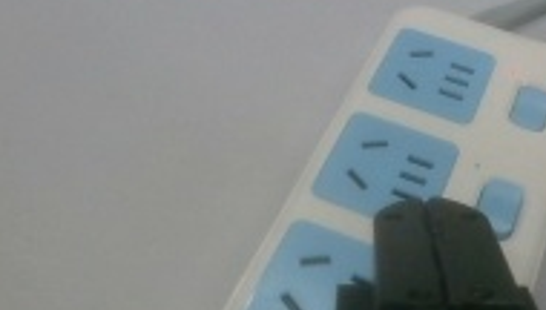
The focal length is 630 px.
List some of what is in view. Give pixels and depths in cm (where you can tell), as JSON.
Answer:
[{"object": "power strip", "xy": [395, 153], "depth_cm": 17.9}, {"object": "switch button", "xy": [501, 210]}]

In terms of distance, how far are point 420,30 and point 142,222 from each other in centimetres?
11.1

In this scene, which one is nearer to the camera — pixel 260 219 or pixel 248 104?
pixel 260 219

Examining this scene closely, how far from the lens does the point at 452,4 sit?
261mm

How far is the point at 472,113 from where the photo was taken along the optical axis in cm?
18.7

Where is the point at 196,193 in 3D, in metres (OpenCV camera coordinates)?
(-0.024, 0.013, 0.211)

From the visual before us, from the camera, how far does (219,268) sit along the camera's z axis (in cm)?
19.4

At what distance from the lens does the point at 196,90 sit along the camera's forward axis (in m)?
0.239

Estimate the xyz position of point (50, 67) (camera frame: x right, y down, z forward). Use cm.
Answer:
(-8.1, -3.2, 24.9)

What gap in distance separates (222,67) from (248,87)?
0.047 ft

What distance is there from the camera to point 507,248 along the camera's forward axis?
0.159 m

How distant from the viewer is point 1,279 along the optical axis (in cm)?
19.6

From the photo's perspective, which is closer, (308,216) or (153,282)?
(308,216)

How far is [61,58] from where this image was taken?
0.826 feet

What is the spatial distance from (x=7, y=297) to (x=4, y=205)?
0.109 ft

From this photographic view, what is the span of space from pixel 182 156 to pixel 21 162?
2.06 inches

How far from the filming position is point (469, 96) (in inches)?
7.54

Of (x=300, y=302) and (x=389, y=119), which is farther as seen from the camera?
(x=389, y=119)
